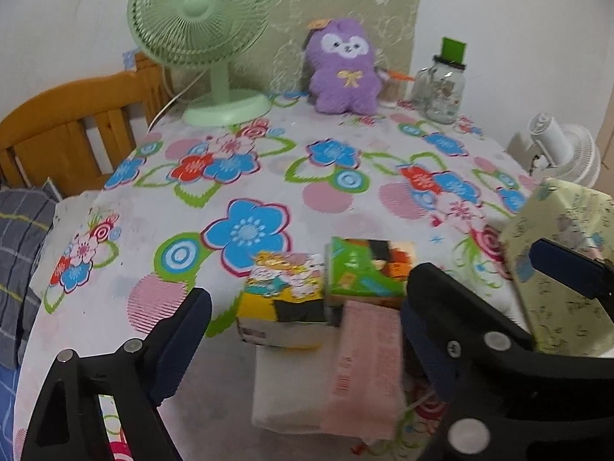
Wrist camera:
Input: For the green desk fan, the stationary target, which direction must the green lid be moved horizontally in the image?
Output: left
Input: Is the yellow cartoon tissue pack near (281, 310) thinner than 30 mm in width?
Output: No.
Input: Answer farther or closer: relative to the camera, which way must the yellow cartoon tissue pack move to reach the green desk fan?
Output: farther
